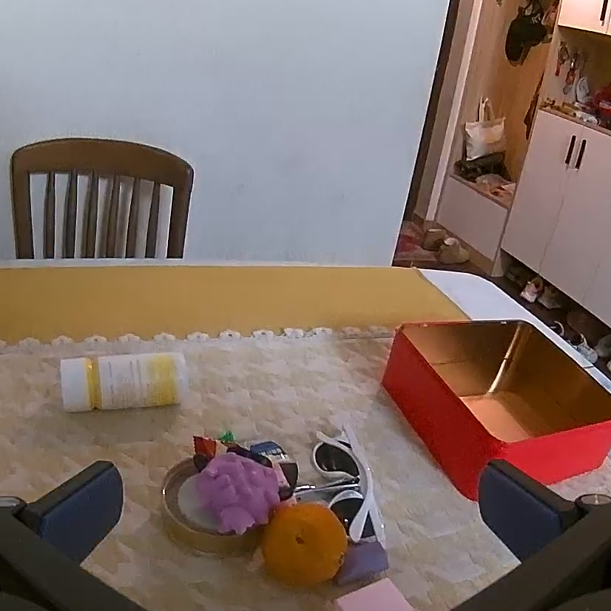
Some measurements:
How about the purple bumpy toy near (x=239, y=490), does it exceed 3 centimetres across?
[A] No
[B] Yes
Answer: [B] Yes
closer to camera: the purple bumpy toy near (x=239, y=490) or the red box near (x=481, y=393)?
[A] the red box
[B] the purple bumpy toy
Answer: [B] the purple bumpy toy
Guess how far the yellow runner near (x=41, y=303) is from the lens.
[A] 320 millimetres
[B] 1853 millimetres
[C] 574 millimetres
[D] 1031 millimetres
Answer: [C] 574 millimetres
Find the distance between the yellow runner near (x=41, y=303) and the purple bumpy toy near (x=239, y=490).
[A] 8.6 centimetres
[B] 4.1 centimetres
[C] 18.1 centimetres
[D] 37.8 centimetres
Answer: [D] 37.8 centimetres
